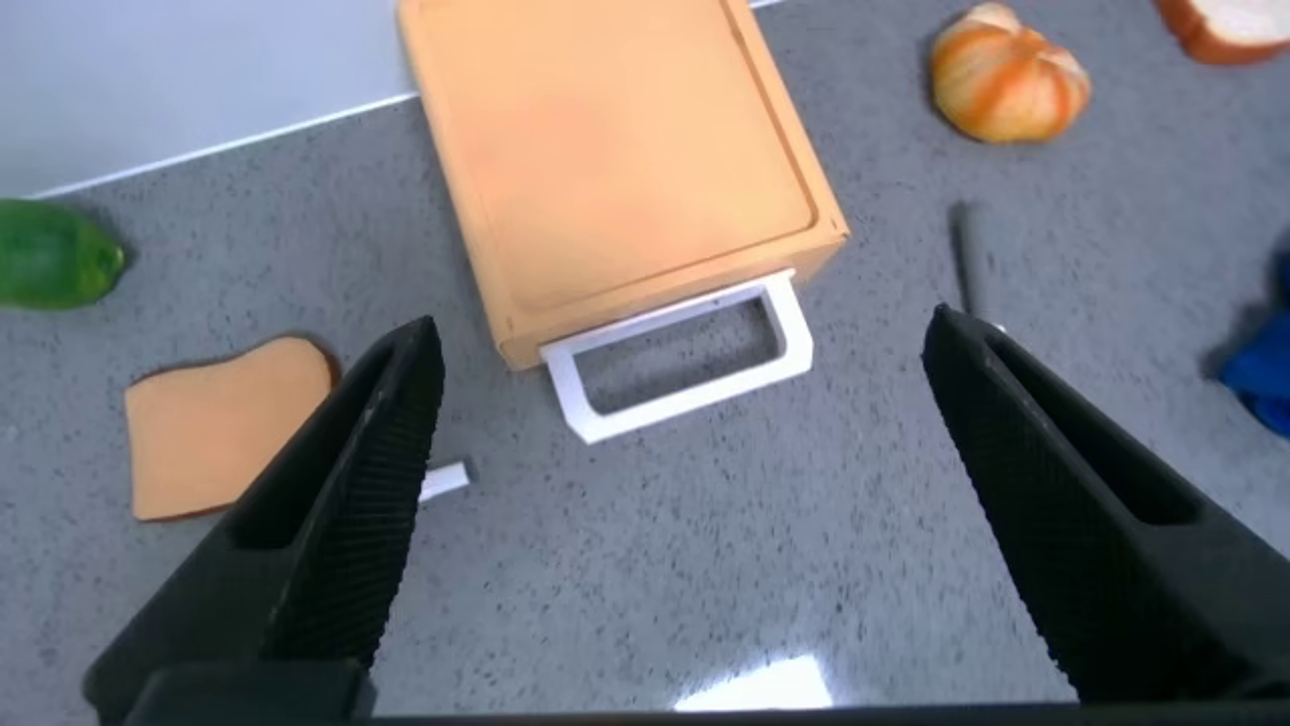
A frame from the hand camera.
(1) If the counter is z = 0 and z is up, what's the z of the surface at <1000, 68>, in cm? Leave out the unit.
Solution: 4.6
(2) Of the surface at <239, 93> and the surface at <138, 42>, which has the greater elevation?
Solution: surface at <138, 42>
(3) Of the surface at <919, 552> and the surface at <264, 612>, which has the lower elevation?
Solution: surface at <919, 552>
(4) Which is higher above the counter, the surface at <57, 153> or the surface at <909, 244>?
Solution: surface at <57, 153>
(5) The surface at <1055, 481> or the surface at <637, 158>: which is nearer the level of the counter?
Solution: surface at <637, 158>
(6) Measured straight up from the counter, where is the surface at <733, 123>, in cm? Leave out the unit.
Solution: 7.3
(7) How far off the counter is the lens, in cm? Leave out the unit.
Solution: 39.3
